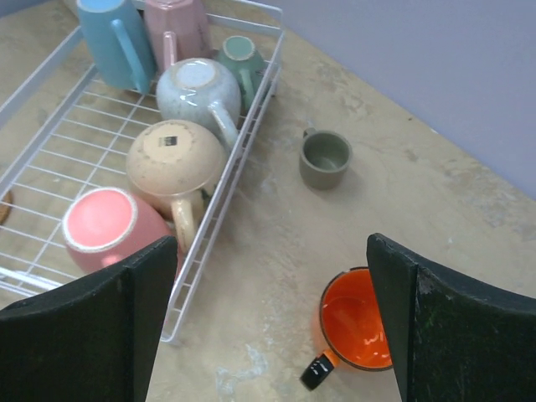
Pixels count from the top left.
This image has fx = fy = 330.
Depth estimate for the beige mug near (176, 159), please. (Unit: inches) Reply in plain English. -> The camera is separated from the beige mug near (176, 159) by 11.7 in.
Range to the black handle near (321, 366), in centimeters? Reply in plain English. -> From where the picture was taken, the black handle near (321, 366) is about 27.3 cm away.
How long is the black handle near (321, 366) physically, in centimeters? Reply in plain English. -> The span of the black handle near (321, 366) along its longest direction is 2.9 cm.
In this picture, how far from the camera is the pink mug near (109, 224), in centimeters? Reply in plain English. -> The distance between the lens and the pink mug near (109, 224) is 24.9 cm.
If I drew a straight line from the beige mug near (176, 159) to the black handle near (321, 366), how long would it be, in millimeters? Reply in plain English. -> The segment joining the beige mug near (176, 159) and the black handle near (321, 366) has a length of 219 mm.
